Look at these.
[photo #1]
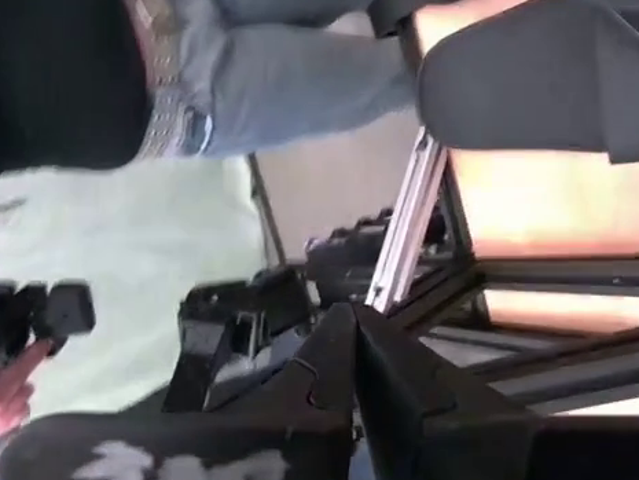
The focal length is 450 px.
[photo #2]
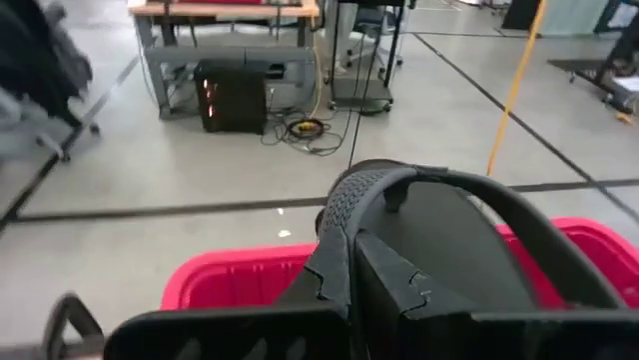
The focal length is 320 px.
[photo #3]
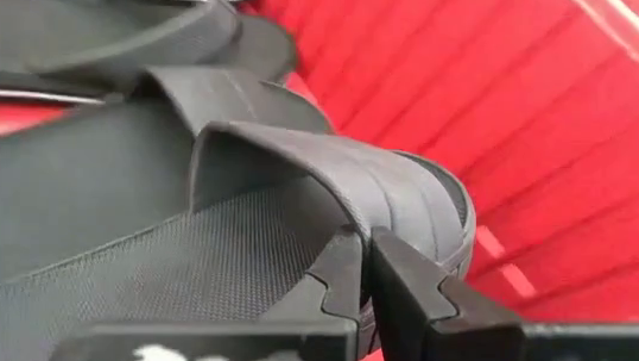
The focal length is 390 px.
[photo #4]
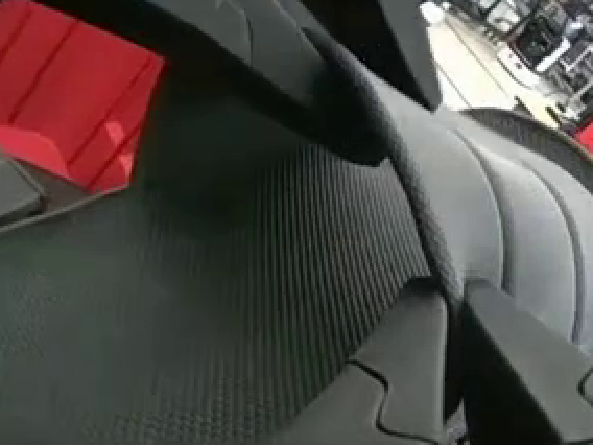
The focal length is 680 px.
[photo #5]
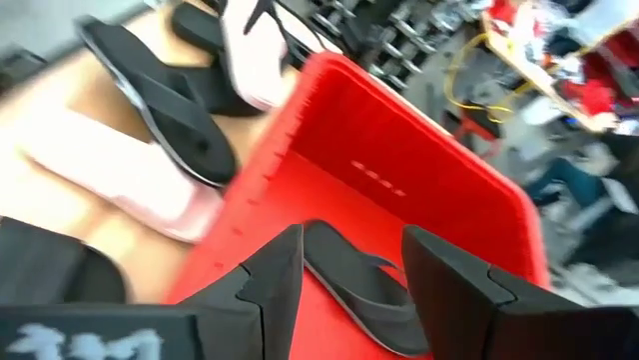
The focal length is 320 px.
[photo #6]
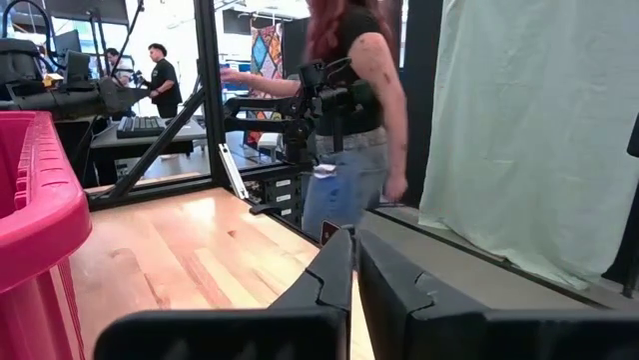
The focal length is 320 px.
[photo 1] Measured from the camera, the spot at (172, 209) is 204.6 centimetres away.
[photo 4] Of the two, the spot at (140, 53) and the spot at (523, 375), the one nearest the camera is the spot at (523, 375).
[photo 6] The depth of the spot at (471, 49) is 221.0 centimetres.
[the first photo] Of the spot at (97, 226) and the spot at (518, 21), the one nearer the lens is the spot at (518, 21).
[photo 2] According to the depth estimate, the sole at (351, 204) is 12.5 centimetres from the camera.
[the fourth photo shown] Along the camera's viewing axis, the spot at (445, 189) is 10.6 centimetres out.
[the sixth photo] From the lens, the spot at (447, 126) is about 250.9 centimetres away.
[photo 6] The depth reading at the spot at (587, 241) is 178.7 centimetres.
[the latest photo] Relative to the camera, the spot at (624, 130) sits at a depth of 157.9 centimetres.
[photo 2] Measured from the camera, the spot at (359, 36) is 346.9 centimetres away.
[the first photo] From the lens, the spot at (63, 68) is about 47.6 centimetres away.
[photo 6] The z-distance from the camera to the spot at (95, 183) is 102.9 centimetres.
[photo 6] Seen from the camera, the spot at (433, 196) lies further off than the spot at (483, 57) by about 62.6 centimetres.
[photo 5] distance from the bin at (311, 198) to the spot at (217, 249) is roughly 33.5 centimetres
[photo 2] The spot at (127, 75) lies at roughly 301.6 centimetres from the camera.
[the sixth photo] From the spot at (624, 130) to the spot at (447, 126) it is 108.1 centimetres.
